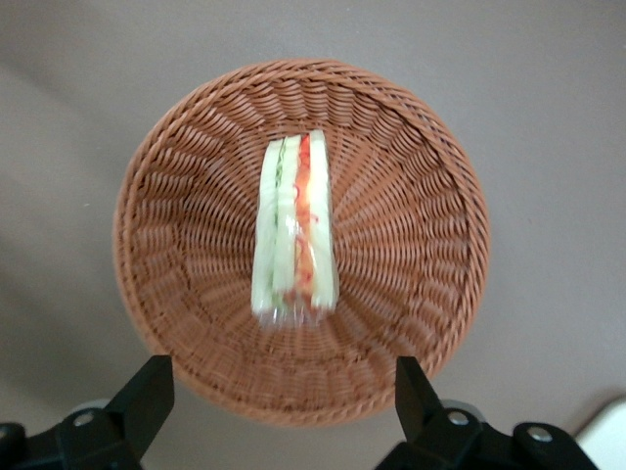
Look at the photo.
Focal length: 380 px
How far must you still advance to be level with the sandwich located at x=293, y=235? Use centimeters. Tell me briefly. To be level with the sandwich located at x=293, y=235, the gripper must still advance 8.4 cm.
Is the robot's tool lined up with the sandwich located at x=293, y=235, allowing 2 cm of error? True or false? false
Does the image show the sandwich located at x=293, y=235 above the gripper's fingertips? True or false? True.
